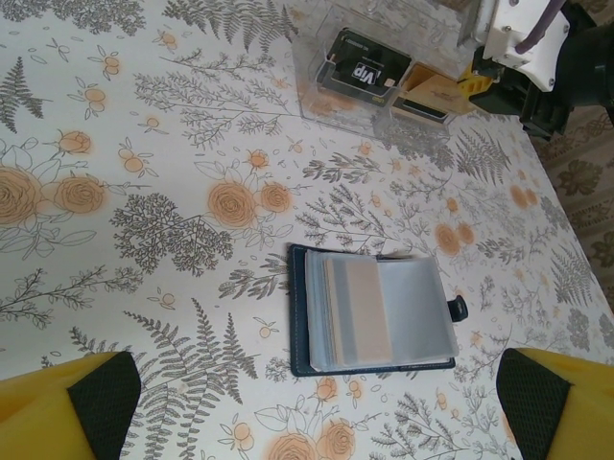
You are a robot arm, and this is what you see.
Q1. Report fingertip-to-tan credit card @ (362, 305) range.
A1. About 22.8 centimeters

